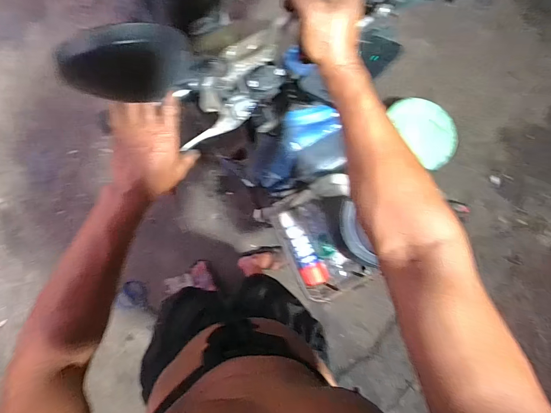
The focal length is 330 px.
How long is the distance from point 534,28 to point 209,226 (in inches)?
65.20

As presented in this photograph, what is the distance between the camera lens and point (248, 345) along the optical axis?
426 millimetres

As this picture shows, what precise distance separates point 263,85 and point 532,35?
65.82 inches

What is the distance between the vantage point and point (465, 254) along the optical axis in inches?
11.92

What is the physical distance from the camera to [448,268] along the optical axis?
29.4cm

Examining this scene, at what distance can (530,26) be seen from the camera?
152.1 centimetres

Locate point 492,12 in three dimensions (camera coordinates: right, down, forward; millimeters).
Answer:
(975, -880, 1563)

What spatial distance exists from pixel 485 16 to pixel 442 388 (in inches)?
72.74

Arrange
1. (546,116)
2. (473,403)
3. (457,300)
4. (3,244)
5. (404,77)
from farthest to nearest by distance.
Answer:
(404,77) > (546,116) > (3,244) > (457,300) > (473,403)

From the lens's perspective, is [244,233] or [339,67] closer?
[339,67]

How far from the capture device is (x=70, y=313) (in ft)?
1.068

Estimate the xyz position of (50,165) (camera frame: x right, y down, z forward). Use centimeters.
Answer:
(-96.2, -17.5, 132.4)

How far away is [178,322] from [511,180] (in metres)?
1.602

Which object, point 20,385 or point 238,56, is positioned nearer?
point 20,385

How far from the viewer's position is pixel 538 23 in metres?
1.508

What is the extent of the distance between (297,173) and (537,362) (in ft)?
5.028

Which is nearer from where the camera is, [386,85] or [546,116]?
[546,116]

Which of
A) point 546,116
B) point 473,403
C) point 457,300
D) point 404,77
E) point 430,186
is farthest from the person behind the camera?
point 404,77

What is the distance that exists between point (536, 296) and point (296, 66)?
143.9cm

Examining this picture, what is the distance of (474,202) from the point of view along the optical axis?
1619 millimetres

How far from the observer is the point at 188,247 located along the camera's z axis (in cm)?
136.6

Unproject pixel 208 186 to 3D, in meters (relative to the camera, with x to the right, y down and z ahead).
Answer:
(-0.302, -0.089, 1.428)

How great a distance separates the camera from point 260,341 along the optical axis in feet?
1.437
